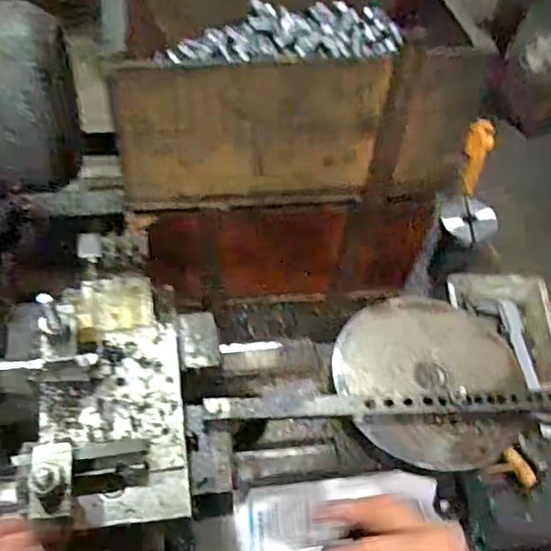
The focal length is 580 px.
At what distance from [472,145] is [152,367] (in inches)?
27.41

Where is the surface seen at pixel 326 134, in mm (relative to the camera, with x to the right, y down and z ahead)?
(49, -132, 622)

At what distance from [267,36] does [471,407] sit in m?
0.43

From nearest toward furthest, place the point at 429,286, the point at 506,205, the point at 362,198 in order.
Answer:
the point at 362,198 < the point at 429,286 < the point at 506,205

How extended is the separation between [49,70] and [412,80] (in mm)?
360

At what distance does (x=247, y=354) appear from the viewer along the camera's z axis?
0.59m

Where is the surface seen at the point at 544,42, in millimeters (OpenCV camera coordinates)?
(975, -811, 2399)

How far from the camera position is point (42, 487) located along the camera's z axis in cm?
35.2

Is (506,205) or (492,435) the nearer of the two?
(492,435)

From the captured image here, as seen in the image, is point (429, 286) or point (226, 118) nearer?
point (226, 118)

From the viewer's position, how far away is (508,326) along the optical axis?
29.86 inches

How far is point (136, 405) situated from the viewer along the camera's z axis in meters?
0.46

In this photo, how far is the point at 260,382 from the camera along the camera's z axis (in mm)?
587

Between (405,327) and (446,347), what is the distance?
4.6 cm

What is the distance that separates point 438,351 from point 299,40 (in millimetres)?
355

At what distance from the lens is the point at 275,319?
2.560ft

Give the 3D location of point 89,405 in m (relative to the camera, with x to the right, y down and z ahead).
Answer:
(-0.151, 0.106, 0.453)

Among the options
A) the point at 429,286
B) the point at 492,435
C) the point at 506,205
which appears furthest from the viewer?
the point at 506,205

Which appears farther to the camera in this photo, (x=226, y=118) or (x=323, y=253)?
(x=323, y=253)

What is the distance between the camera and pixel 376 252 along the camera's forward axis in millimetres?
735

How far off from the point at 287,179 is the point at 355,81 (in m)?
0.12

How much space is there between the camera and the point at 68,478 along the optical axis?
36.8cm

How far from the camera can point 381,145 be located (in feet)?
2.07
